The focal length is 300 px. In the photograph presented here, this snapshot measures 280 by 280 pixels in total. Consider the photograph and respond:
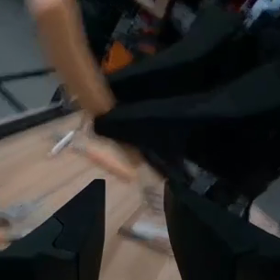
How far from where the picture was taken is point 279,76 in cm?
12.7

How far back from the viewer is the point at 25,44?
2.62m

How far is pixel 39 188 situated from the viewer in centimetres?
46.6

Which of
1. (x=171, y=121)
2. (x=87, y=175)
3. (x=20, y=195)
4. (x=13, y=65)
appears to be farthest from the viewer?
(x=13, y=65)

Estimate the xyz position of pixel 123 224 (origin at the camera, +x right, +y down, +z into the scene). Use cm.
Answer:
(-3.0, 14.5, 50.8)

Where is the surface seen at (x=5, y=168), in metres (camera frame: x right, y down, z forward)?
(-0.215, 0.046, 0.457)

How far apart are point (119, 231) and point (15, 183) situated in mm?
188

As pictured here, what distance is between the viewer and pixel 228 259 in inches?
2.46

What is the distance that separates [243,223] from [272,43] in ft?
0.34

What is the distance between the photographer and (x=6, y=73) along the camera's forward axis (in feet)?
7.03

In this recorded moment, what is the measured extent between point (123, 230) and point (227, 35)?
0.41m

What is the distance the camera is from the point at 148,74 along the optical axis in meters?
0.14

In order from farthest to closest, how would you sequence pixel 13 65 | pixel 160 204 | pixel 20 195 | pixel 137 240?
pixel 13 65 > pixel 160 204 > pixel 137 240 > pixel 20 195

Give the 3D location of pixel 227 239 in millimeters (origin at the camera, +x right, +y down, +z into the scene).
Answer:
(18, 21, 65)

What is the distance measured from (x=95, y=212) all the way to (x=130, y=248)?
1.421ft

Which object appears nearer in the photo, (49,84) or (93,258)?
(93,258)

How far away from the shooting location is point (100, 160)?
0.59m

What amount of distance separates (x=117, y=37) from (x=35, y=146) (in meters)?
2.35

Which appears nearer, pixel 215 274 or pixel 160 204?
pixel 215 274

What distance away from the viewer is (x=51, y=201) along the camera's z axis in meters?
0.46

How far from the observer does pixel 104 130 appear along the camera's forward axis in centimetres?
12.6

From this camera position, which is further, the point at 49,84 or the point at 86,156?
the point at 49,84

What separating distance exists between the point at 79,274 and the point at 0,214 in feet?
1.27
